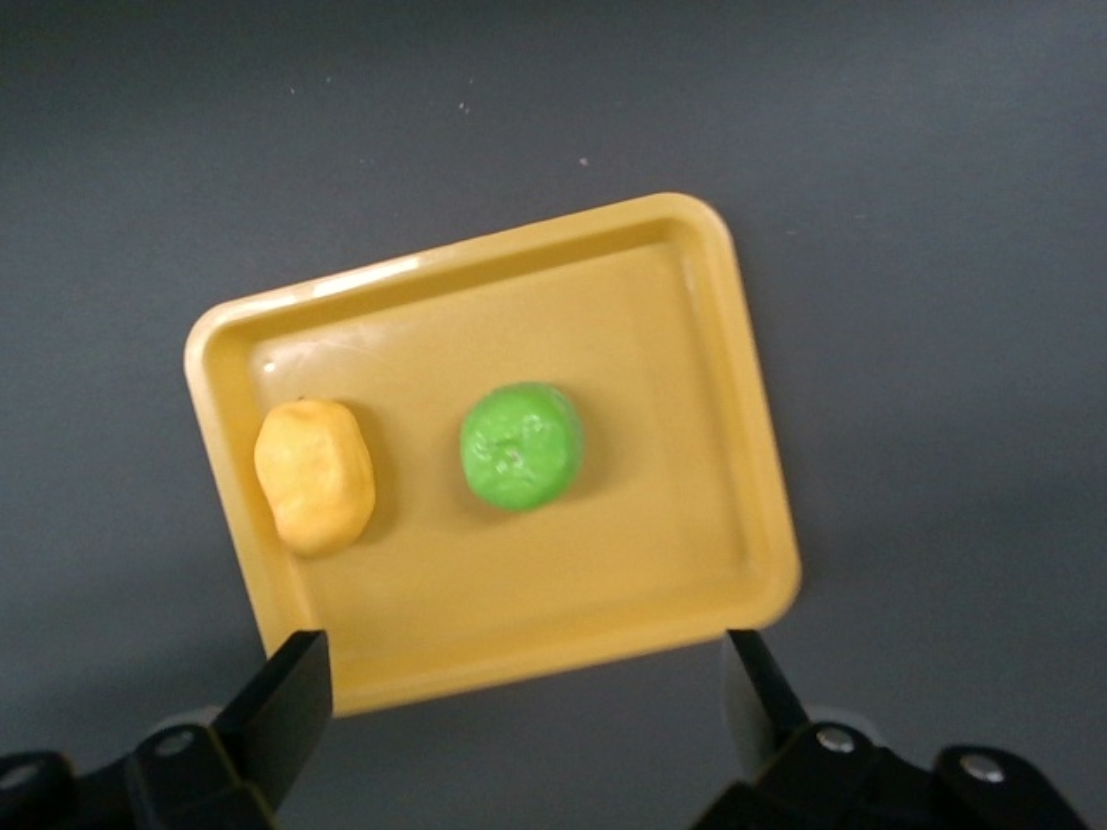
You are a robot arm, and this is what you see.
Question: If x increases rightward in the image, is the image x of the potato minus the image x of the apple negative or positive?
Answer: negative

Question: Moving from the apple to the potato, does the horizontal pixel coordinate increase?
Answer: no

